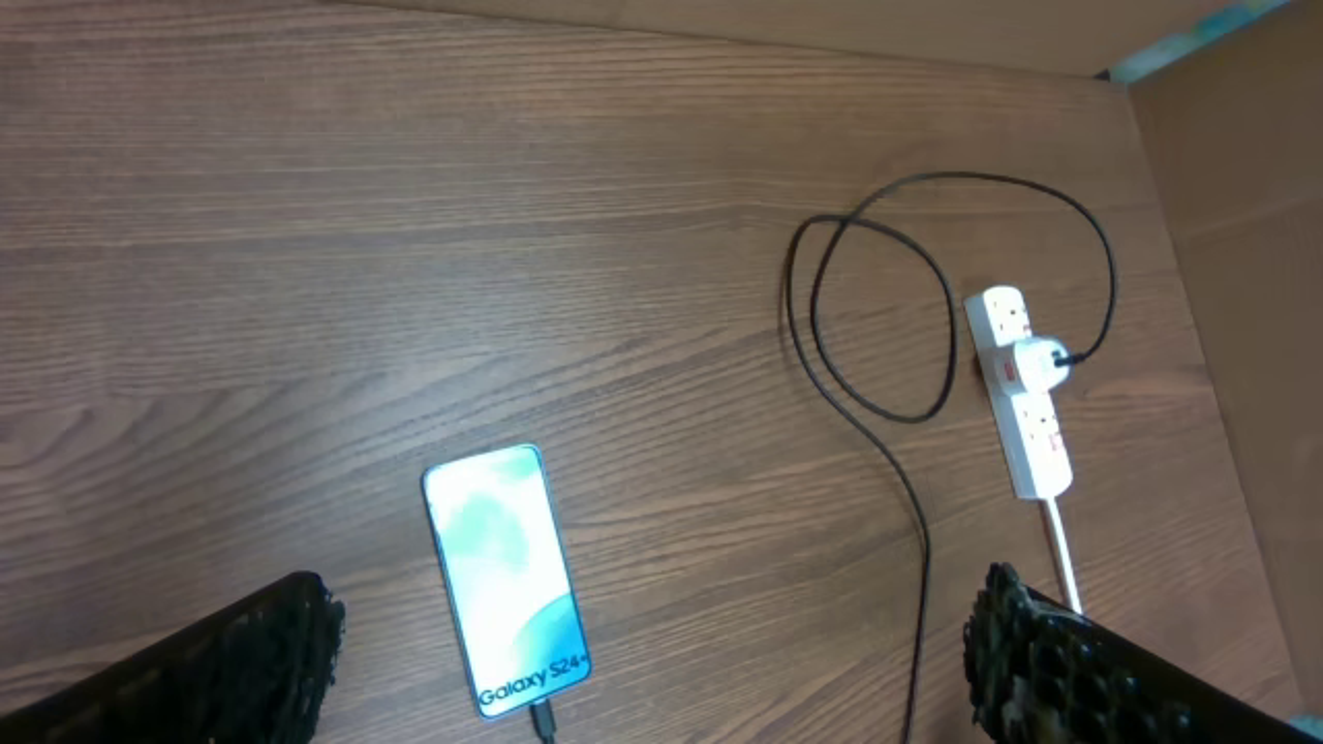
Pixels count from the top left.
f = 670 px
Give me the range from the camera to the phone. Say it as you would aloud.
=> Seventeen inches.
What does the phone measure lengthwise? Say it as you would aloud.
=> Six inches.
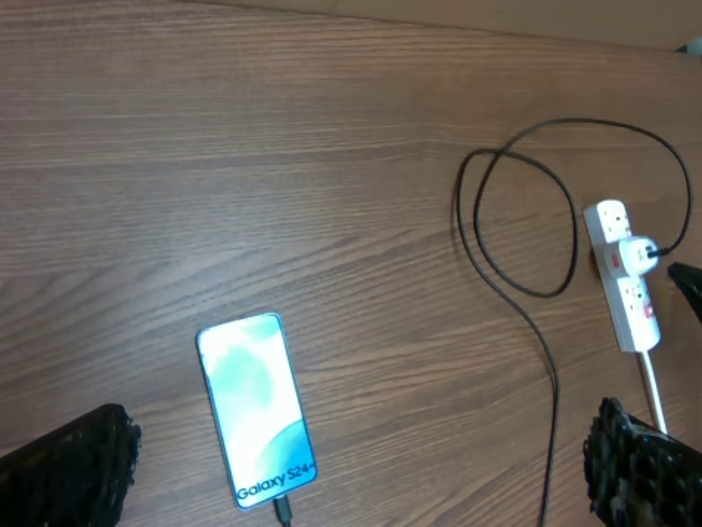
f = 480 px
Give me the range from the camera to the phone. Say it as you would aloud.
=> Seventeen inches.
